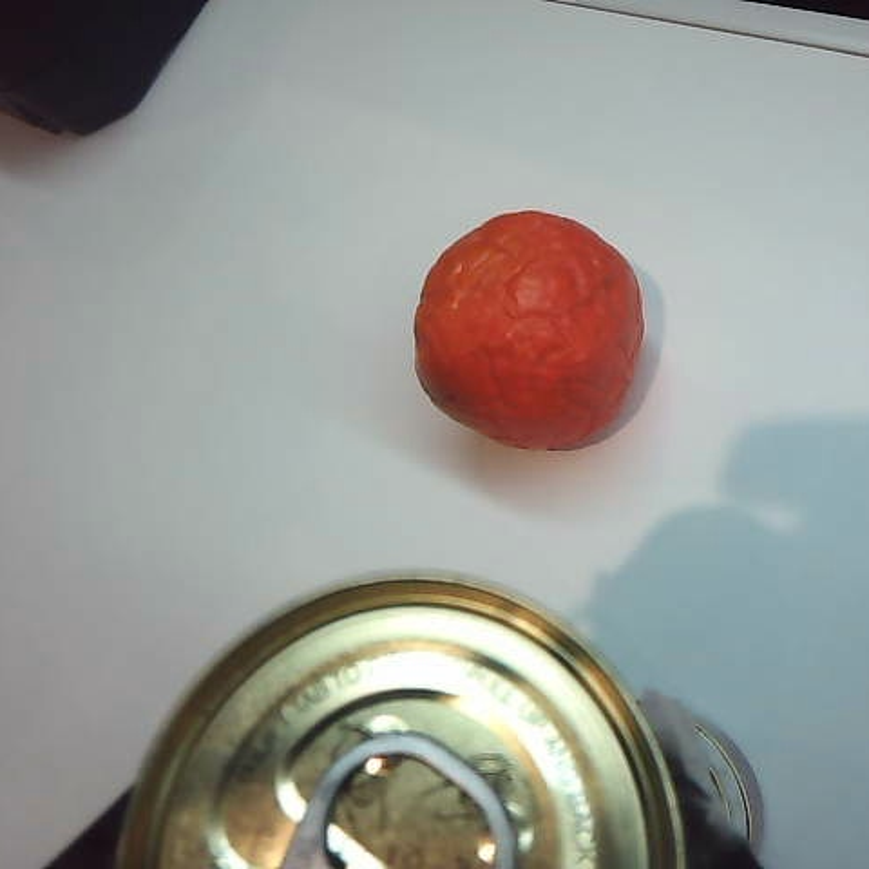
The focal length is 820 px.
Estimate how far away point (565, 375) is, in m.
0.23
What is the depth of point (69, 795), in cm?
32.1
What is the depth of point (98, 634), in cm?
34.0
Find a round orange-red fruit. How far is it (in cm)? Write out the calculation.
Location: (531, 326)
Opposite edges: (497, 439), (561, 218)
Span in pixels = √((561 - 497)² + (439 - 218)²) = 230 px
True span ≈ 6.9 cm
Depth = focal length × true span / span in pixels = 820 × 6.9 / 230 = 24.6 cm
